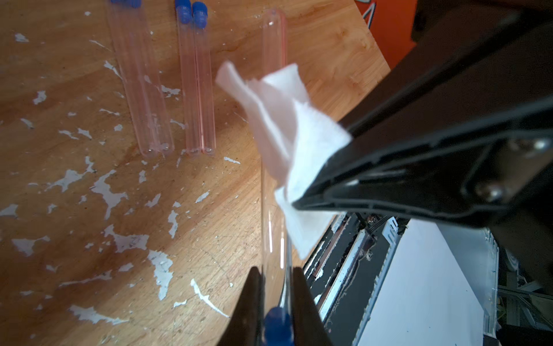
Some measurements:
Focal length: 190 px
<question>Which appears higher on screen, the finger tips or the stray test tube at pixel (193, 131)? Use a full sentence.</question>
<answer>In the camera image, the stray test tube at pixel (193, 131) appears higher than the finger tips.</answer>
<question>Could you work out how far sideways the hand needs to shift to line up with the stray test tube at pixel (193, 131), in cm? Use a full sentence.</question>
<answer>The left/right displacement of the stray test tube at pixel (193, 131) relative to the tool tip is 8.8 cm to the left.</answer>
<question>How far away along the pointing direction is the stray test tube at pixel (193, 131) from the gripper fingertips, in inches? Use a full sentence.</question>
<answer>For the fingertips to be even with the stray test tube at pixel (193, 131), the arm must advance 5.1 in.</answer>
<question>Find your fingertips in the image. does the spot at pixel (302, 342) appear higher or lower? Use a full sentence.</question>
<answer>In the image, the spot at pixel (302, 342) appears lower than the fingertips.</answer>
